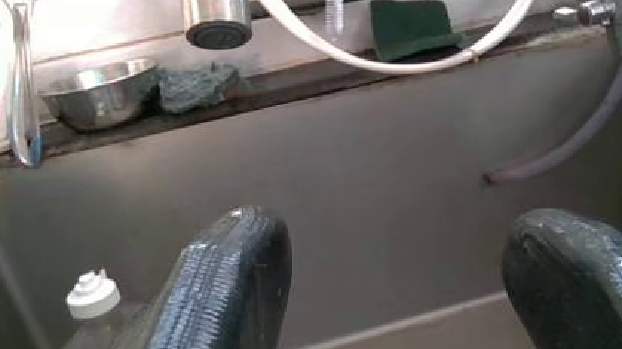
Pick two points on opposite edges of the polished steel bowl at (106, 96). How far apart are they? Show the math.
Actual size ≈ 7.3 cm
Opposite edges: (51, 110), (156, 84)
Apparent size = √((156 − 51)² + (110 − 84)²) = 108 px
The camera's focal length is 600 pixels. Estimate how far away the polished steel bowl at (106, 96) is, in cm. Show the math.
Distance from the camera = focal length × actual size / apparent size = 600 × 7.3 / 108 = 40.6 cm
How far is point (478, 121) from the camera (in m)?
0.471
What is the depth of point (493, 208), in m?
0.502
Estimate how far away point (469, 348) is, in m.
0.489
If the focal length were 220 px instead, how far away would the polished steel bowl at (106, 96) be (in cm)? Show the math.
Distance from the camera = focal length × actual size / apparent size = 220 × 7.3 / 108 = 14.9 cm
